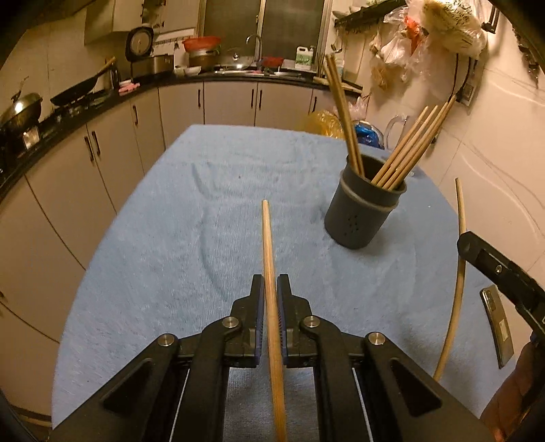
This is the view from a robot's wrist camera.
Estimate the distance from the camera to the point at pixel (191, 217). (in m) -> 0.267
Tell me if point (152, 93) is beyond 2 metres from the camera. -> nope
What's the distance to point (135, 340) from the camera position, in m? -> 0.146
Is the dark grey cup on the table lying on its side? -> No, it is standing upright.
How far off is the dark grey utensil holder at pixel (360, 214) from whoever took this picture, in m? -> 0.224
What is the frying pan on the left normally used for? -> Frying food.
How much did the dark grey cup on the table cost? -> Can't tell from a photo.
